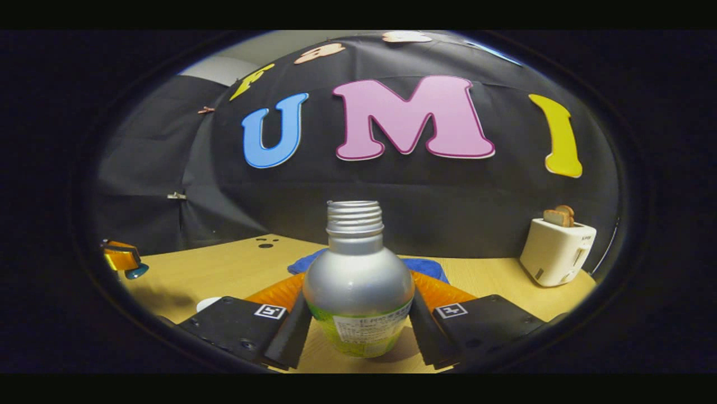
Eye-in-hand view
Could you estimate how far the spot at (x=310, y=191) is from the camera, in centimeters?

54.5 cm

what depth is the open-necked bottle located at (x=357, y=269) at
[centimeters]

9.0 cm

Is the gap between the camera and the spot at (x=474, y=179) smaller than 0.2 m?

Nope

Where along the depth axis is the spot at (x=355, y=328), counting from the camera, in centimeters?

8.6 cm

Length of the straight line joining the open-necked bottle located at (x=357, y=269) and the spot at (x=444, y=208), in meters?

0.382 m

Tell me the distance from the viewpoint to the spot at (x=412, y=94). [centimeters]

33.5 cm

